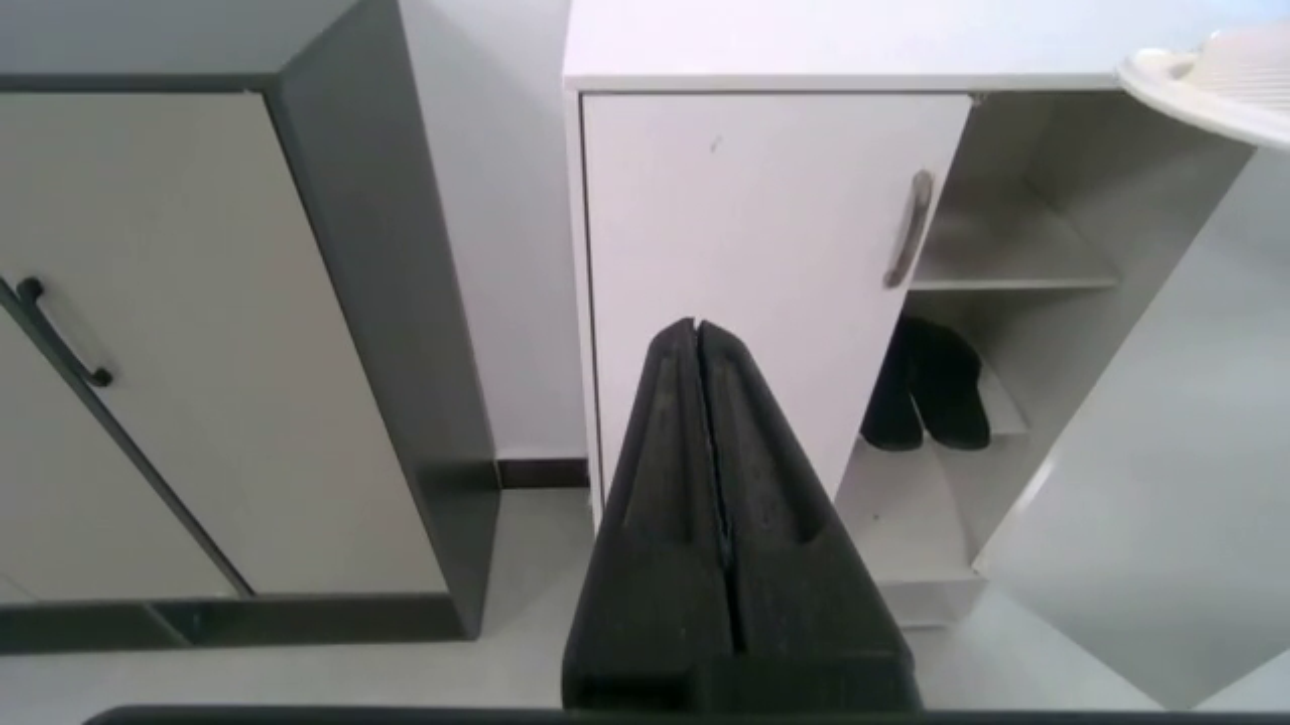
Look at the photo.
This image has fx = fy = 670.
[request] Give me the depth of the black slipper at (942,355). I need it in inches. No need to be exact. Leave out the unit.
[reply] 32
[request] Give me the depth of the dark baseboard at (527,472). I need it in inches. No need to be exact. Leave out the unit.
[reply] 44
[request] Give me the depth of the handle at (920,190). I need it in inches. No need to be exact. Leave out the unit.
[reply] 18
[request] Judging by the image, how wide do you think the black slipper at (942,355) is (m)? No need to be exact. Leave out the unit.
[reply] 0.08
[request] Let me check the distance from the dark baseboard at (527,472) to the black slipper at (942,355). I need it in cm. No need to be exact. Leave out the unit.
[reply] 66
